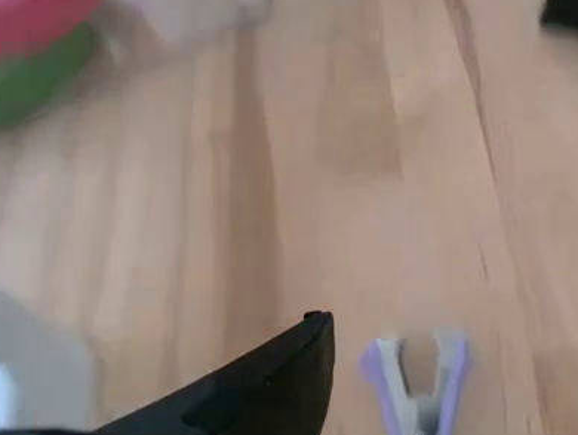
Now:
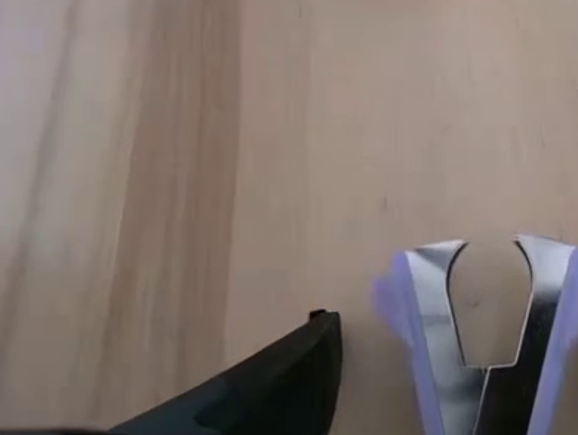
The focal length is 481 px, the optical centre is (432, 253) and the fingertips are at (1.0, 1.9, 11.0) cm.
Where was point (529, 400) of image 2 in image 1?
[439, 414]
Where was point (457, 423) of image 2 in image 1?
[405, 427]
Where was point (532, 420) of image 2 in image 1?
[440, 425]
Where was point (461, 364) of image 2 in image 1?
[407, 397]
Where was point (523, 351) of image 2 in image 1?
[438, 390]
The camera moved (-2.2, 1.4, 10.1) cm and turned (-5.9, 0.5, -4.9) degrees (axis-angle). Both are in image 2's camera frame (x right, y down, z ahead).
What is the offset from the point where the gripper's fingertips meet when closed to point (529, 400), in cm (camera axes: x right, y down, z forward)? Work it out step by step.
Match in image 1: (439, 414)
Lens distortion: small
With the camera's turn undone = (439, 414) rotated by (5.9, -0.5, 4.9) degrees = (423, 360)
Disparity in x = 423 - 529 = -106 px
Pixels from centre = 423 - 432 = -9 px
Depth = (focal length * move right - pixels from centre * move ahead) / disparity = (481 * (-2.2) - (-9) * 10.1) / (-106) = (-1058.2 - (-90.9)) / (-106) = -967.3 / (-106) = 9.1 cm
Right of the camera = (x - centre x) * depth / focal length = (529 - 432) * 9.1 / 481 = 1.8 cm
Down from the camera = (y - centre y) * depth / focal length = (400 - 253) * 9.1 / 481 = 2.8 cm
Offset = (right, down, depth) - fingertips = (1.8, 2.8, 9.1) - (1.0, 1.9, 11.0) = (0.8, 0.9, -1.9) cm
Between the fingers? yes
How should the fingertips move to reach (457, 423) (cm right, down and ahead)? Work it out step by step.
Match in image 1: (405, 427)
Lens distortion: small
With the camera's turn undone = (405, 427) rotated by (5.9, -0.5, 4.9) degrees = (389, 370)
Disparity in x = 389 - 457 = -68 px
Pixels from centre = 389 - 432 = -43 px
Depth = (focal length * move right - pixels from centre * move ahead) / disparity = (481 * (-2.2) - (-43) * 10.1) / (-68) = (-1058.2 - (-434.3)) / (-68) = -623.9 / (-68) = 9.2 cm
Right of the camera = (x - centre x) * depth / focal length = (457 - 432) * 9.2 / 481 = 0.5 cm
Down from the camera = (y - centre y) * depth / focal length = (423 - 253) * 9.2 / 481 = 3.3 cm
Offset = (right, down, depth) - fingertips = (0.5, 3.3, 9.2) - (1.0, 1.9, 11.0) = (-0.5, 1.4, -1.8) cm
Between the fingers? yes
